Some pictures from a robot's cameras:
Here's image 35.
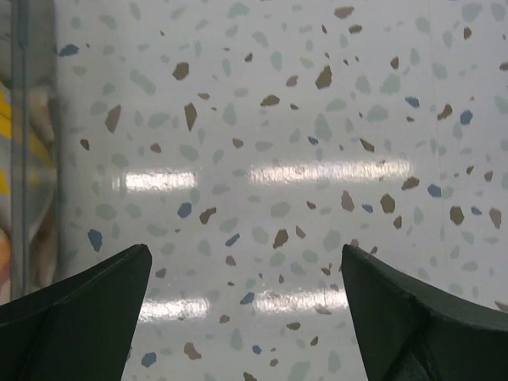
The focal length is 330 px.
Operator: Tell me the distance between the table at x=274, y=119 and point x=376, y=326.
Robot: It's about 249mm.
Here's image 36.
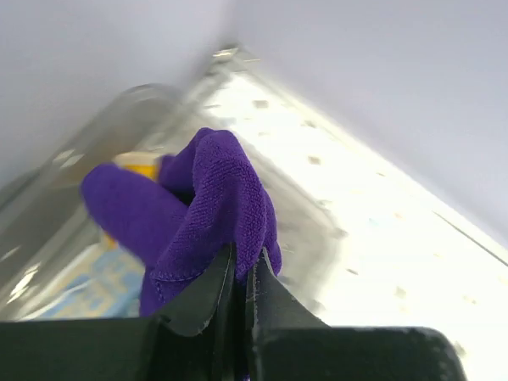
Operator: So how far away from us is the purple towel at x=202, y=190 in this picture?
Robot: 128mm, roughly.
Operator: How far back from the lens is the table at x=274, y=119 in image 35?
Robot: 323mm or so.
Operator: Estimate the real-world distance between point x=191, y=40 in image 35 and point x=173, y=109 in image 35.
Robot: Estimated: 71mm.
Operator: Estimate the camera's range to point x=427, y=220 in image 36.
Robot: It's roughly 501mm from the lens.
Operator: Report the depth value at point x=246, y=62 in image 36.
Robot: Point x=246, y=62 in image 36 sits about 529mm away.
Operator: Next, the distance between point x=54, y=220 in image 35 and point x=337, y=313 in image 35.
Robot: Around 274mm, point to point.
